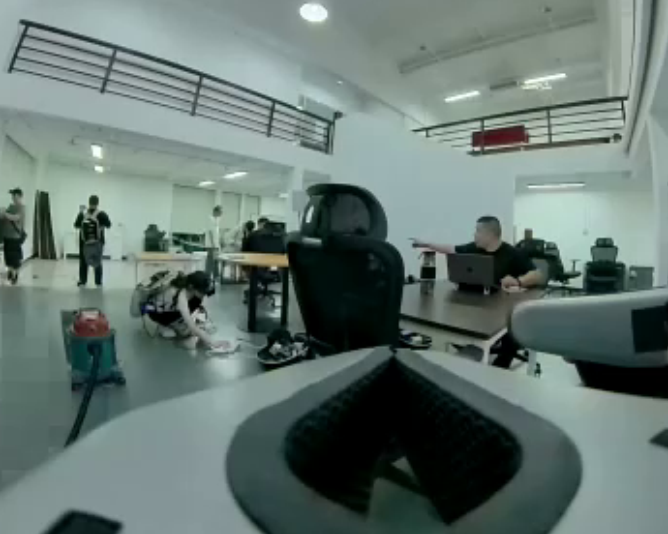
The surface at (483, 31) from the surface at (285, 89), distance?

approx. 5.08 metres

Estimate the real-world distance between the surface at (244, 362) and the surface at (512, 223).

approx. 3.85 metres

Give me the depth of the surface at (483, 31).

approx. 5.03 metres

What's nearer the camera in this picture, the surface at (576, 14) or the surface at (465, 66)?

the surface at (576, 14)

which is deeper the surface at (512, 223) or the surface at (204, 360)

the surface at (512, 223)

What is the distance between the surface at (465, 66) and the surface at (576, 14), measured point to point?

approx. 3.42 metres

